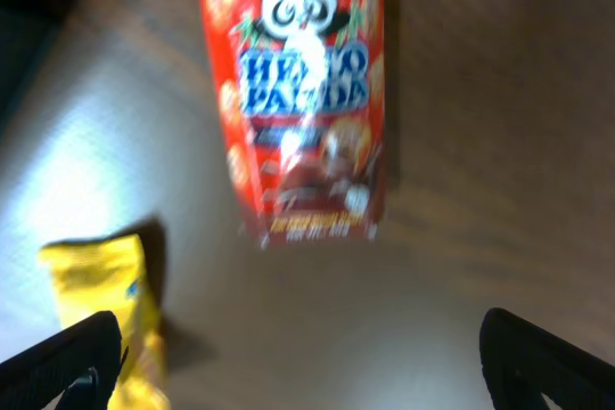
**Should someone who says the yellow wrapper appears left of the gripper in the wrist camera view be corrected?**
no

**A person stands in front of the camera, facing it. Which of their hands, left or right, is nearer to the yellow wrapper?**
right

